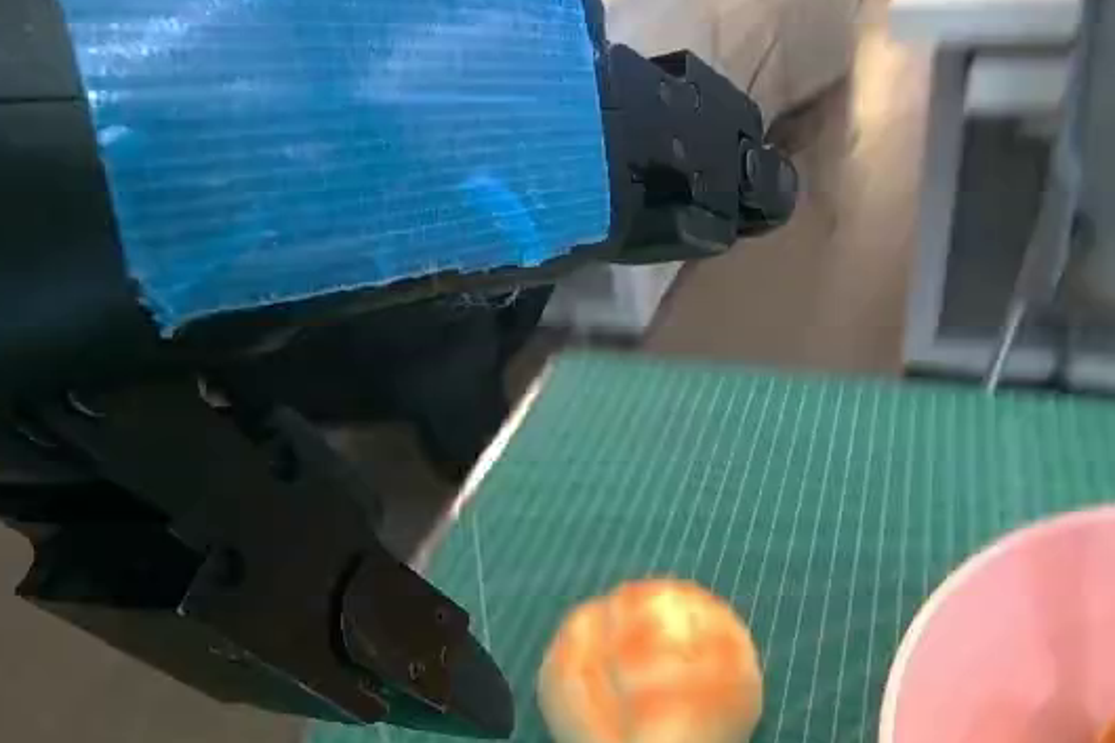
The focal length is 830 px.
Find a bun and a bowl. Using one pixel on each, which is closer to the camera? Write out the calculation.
Bun: at (651, 687), depth ≈ 27.0 cm
Bowl: at (989, 687), depth ≈ 24.1 cm
Compare the depths: 24.1 < 27.0
Answer: bowl
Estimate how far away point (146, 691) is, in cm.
117.0
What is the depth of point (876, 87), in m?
2.670
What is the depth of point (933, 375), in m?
1.444
